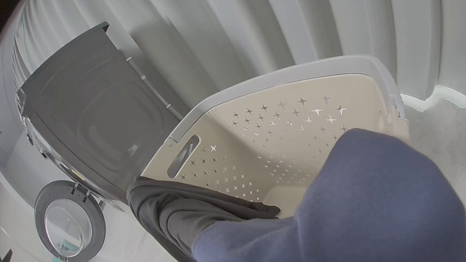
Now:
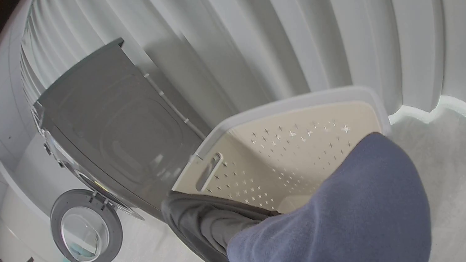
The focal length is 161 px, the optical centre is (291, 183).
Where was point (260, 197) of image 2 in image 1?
[244, 186]
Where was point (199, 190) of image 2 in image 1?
[171, 177]
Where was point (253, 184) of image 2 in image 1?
[236, 172]
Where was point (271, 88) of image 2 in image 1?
[257, 72]
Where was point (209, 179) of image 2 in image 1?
[183, 164]
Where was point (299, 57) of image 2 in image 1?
[289, 40]
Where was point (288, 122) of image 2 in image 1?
[270, 98]
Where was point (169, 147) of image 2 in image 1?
[149, 134]
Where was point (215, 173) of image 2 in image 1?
[192, 158]
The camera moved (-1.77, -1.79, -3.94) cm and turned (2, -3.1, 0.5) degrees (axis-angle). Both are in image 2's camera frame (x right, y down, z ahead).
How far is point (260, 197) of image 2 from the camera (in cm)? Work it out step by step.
In image 1: (244, 186)
Lens distortion: small
Corrected for the turn = (244, 186) rotated by (-2, 3.1, -0.5) degrees = (253, 192)
Shift in x = 253 − 260 = -7 px, too small to triangulate
Estimated depth ≈ 50.2 cm
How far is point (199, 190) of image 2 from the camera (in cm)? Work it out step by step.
In image 1: (171, 177)
Lens distortion: too large to triangulate
Estimated depth ≈ 34.2 cm
